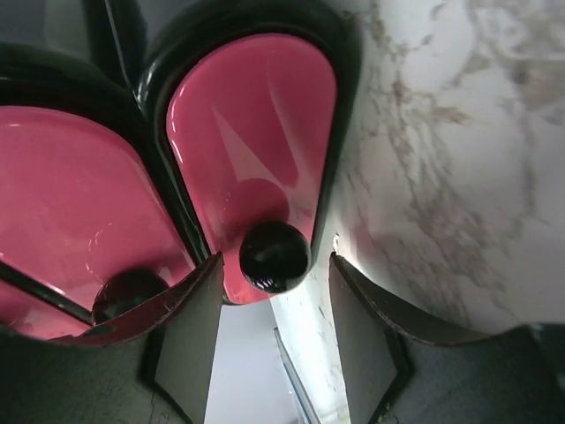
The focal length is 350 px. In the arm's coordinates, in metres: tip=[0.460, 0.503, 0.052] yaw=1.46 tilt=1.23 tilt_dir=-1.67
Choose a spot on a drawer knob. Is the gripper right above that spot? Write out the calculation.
Drawer knob: at (274, 254)
Going straight down, the gripper lands at: (276, 261)
Error right in the image ≈ 0.006 m
Error up in the image ≈ 0.013 m
Image right, in the arm's axes = (cos(yaw), sin(yaw)) = (cos(1.46), sin(1.46)) = (0.111, 0.994)
Image up, in the arm's axes = (-sin(yaw), cos(yaw)) = (-0.994, 0.111)
Move = error right · image right + error up · image up = 0.006 · (0.111, 0.994) + 0.013 · (-0.994, 0.111) = (-0.012, 0.007) m
Goal = tip + move = (0.460, 0.503) + (-0.012, 0.007) = (0.448, 0.510) m
Distance to move = √((-0.012)² + 0.007²) = 0.014 m
Lined up (within 0.02 m)? 0.014 < 0.02, so yes
